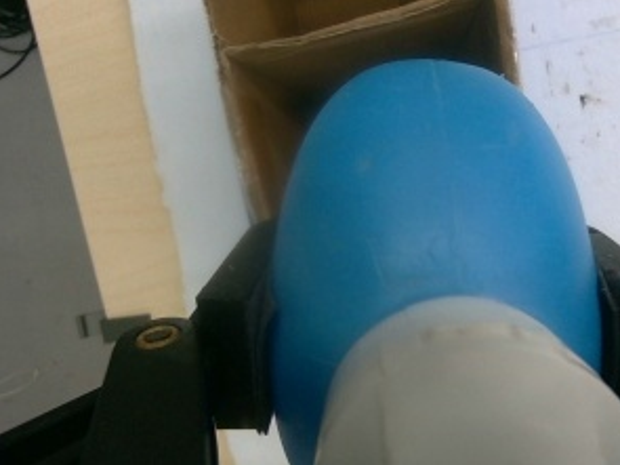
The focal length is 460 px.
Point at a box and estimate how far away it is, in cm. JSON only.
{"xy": [408, 13], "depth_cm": 15.2}
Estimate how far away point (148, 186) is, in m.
0.36
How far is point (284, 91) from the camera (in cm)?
21.1
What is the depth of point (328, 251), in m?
0.08
